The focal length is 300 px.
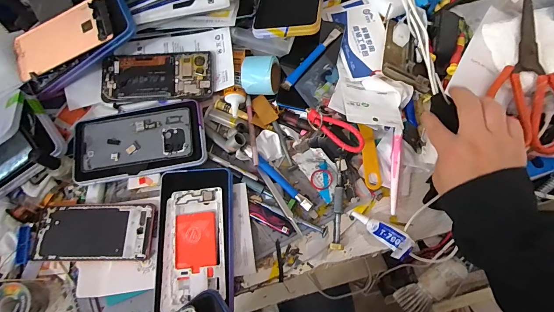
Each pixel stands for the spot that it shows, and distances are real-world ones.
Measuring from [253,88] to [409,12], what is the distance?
0.864 feet

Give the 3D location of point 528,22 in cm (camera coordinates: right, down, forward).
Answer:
(33.1, -17.6, 39.2)

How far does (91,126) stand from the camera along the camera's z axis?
0.441 m

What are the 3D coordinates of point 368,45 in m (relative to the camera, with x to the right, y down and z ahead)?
(0.144, -0.173, 0.467)

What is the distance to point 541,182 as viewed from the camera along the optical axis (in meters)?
0.383

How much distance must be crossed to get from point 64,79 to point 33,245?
0.238 m

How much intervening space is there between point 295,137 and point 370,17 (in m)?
0.240

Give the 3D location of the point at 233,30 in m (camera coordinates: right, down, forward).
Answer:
(-0.069, -0.199, 0.470)

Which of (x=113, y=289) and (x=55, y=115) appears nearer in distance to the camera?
(x=113, y=289)

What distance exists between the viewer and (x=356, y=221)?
0.414 meters

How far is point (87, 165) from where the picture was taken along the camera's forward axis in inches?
16.74

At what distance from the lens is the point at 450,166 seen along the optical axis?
328mm

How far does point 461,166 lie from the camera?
12.60 inches

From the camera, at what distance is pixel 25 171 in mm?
421

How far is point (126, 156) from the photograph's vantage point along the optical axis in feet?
1.395

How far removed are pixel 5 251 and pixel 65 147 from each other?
0.165 m

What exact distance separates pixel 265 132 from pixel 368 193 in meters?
0.169

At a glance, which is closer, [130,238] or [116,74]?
[130,238]

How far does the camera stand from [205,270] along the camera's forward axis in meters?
0.376

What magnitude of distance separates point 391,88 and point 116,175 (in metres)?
0.410
